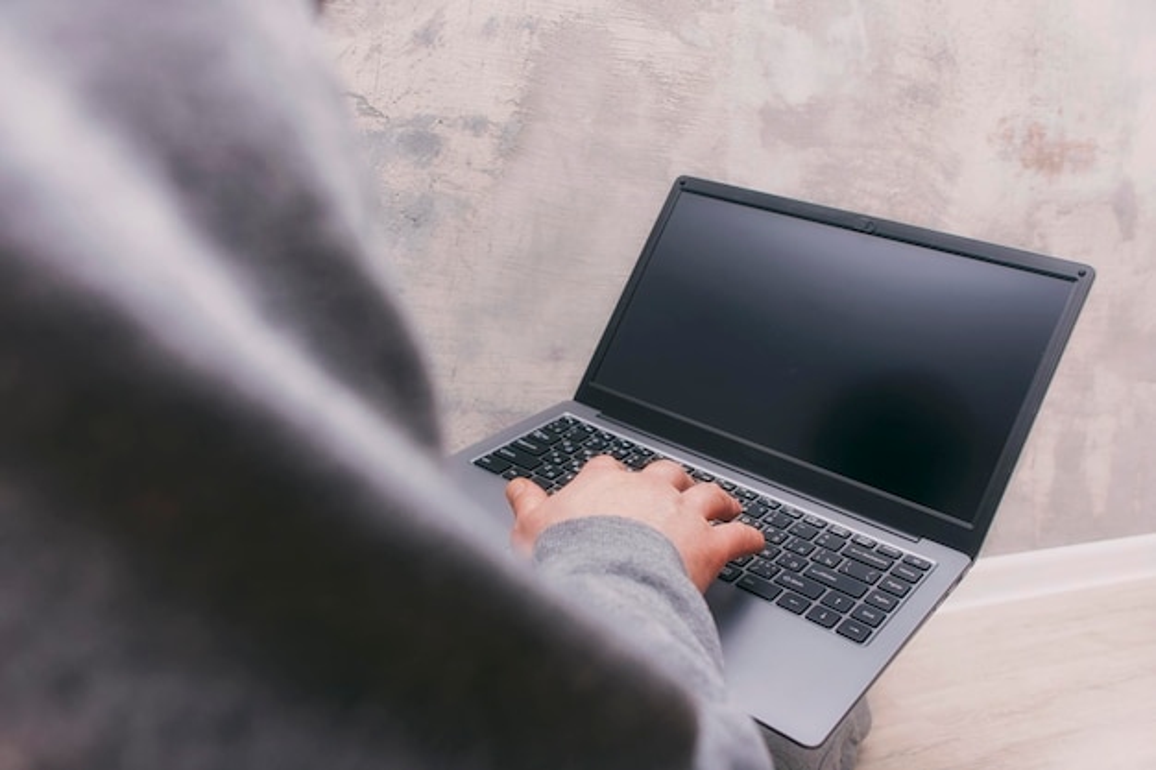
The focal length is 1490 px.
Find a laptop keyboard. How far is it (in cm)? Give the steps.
Position in the image: (793, 534)
Endpoints: (519, 438), (903, 601)
Size in pixels = sqrt((903 - 519)^2 + (601 - 438)^2) = 417 px
Real size ≈ 27.1 cm
Distance = focal length * real size / size in pixels = 1490 * 27.1 / 417 = 96.8 cm
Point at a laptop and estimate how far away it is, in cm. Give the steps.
Position in the image: (811, 421)
Endpoints: (706, 593), (933, 233)
Size in pixels = sqrt((933 - 706)^2 + (593 - 233)^2) = 426 px
Real size ≈ 29.9 cm
Distance = focal length * real size / size in pixels = 1490 * 29.9 / 426 = 104.6 cm
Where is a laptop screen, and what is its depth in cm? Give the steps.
Position in the image: (835, 355)
Endpoints: (621, 311), (1031, 392)
Size in pixels = sqrt((1031 - 621)^2 + (392 - 311)^2) = 418 px
Real size ≈ 29.9 cm
Distance = focal length * real size / size in pixels = 1490 * 29.9 / 418 = 106.6 cm
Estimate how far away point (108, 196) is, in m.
0.54
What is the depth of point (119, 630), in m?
0.55
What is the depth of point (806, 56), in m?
1.24
